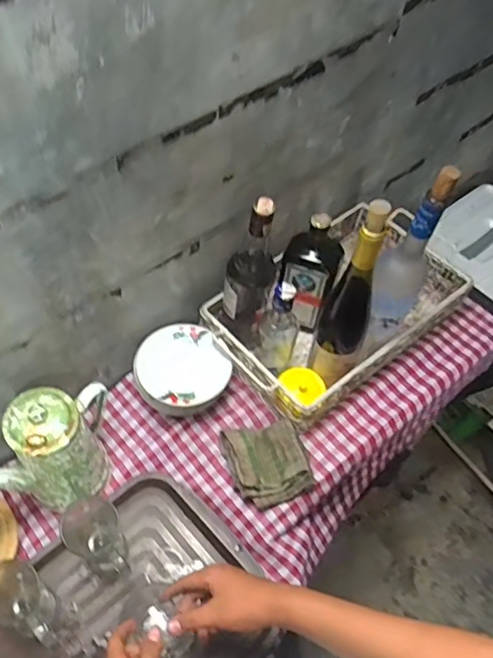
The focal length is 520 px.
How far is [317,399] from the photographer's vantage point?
797 millimetres

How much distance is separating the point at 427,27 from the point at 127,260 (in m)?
0.581

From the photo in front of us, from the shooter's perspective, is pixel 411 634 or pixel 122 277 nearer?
pixel 411 634

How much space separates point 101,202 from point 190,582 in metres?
0.463

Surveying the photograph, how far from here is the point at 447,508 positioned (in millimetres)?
1648

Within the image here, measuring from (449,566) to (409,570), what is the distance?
122 mm

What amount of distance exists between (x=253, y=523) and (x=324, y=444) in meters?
0.171

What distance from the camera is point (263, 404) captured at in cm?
87.4

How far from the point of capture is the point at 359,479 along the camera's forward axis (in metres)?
0.904

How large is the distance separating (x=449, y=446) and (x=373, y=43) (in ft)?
3.947

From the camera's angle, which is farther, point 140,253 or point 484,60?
point 484,60

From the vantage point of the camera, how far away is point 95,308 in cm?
73.8

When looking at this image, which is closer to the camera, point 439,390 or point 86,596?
point 86,596

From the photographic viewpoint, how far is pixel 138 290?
2.594 feet

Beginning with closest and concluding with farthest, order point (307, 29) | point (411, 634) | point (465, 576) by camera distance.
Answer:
point (411, 634)
point (307, 29)
point (465, 576)

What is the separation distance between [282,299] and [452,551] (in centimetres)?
119.7

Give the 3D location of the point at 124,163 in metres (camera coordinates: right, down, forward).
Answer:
(-0.144, -0.191, 0.614)

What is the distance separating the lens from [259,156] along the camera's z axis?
0.785m

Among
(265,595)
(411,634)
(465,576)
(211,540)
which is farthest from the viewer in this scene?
(465,576)

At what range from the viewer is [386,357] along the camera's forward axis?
35.16 inches

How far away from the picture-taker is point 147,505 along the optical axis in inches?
30.98

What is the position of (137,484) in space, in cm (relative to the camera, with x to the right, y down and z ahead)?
(-17.2, 24.4, 79.0)

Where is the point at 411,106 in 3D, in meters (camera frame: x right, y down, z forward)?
(0.287, -0.392, 1.016)
